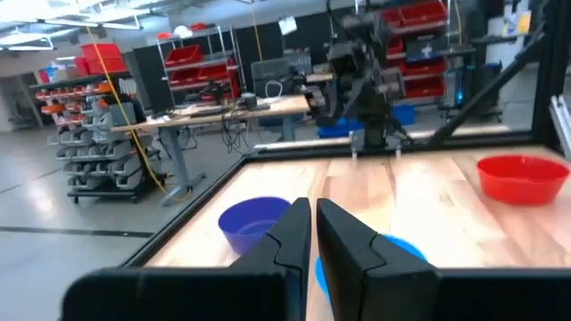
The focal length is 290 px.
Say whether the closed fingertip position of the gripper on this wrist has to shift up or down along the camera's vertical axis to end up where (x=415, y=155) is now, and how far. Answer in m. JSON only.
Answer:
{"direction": "up", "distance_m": 0.038}

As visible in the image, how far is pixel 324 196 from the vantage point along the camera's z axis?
0.60 m

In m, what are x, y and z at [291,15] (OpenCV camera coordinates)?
(0.053, -2.365, 4.601)

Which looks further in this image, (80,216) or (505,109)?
(505,109)

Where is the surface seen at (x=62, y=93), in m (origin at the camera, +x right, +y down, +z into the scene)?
(-2.298, -0.713, 2.904)

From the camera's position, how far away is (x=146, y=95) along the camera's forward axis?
514.7 centimetres

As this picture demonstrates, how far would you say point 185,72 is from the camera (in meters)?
4.85

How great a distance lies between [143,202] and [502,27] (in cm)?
472.5

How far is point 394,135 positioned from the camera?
0.79 metres

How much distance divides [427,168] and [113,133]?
294.2 centimetres

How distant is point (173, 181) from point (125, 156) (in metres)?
0.58

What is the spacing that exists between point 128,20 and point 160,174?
328.1 centimetres

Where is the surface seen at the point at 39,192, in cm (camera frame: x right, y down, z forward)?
(-324.0, 37.7, 372.7)

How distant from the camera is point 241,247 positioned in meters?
0.44

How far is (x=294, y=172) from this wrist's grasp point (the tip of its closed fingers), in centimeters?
64.3

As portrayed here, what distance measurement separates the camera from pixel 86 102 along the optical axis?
8.998 feet

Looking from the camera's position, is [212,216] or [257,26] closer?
[212,216]

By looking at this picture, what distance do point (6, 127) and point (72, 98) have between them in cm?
356.7

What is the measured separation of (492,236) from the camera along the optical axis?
0.40 m

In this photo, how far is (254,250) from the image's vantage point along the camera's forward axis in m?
0.07

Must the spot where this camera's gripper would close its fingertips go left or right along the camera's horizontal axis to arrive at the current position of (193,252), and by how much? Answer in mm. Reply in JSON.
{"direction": "left", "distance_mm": 169}

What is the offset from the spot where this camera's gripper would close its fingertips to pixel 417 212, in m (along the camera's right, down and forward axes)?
(0.210, 0.065, 0.380)

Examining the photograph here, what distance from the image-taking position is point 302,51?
15.440 ft

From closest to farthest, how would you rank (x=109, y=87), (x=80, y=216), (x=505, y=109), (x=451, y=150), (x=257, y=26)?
1. (x=451, y=150)
2. (x=109, y=87)
3. (x=80, y=216)
4. (x=505, y=109)
5. (x=257, y=26)

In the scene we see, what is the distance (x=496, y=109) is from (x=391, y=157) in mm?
3736

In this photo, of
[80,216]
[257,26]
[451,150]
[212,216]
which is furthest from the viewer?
[257,26]
